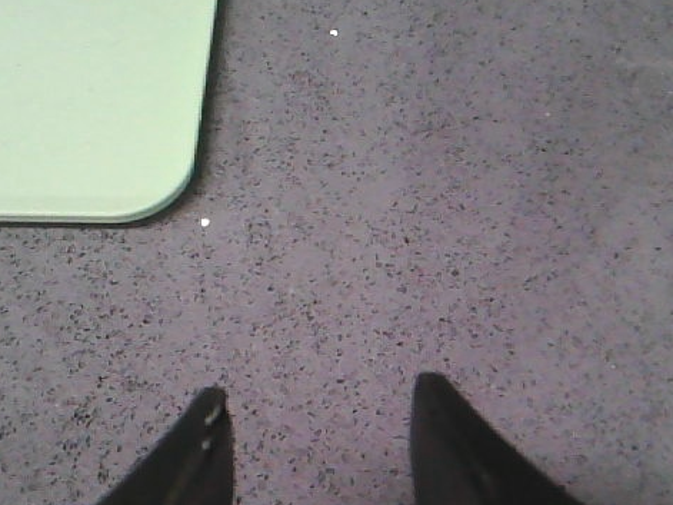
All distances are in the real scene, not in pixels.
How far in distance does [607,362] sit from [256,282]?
0.496 ft

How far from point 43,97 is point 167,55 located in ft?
0.23

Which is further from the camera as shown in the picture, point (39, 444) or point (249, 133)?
point (249, 133)

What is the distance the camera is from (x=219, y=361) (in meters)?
0.29

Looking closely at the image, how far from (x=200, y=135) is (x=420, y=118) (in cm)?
11.4

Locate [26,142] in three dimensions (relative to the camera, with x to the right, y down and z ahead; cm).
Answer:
(-15.5, -5.5, 34.9)

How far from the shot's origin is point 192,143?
1.111ft

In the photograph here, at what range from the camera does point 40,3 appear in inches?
15.93

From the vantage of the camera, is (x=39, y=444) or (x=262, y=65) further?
(x=262, y=65)

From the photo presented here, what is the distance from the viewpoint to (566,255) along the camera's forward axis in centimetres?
32.3

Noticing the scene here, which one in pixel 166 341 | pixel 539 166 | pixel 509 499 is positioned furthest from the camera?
pixel 539 166

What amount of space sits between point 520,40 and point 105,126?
0.23 metres

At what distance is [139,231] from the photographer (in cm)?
32.5

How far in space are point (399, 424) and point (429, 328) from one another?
0.04 metres

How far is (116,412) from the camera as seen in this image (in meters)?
0.28

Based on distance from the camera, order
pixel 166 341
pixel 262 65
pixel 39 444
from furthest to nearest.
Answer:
pixel 262 65, pixel 166 341, pixel 39 444

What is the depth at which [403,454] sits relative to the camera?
273 millimetres

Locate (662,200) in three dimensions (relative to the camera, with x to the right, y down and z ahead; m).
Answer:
(0.154, -0.024, 0.340)

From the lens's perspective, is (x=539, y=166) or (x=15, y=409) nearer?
(x=15, y=409)

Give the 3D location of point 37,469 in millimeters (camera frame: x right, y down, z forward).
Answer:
(-113, 82, 267)

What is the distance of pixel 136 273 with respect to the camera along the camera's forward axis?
31.3cm

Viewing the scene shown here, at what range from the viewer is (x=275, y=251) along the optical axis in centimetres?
32.1

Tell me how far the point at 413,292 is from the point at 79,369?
0.475 ft
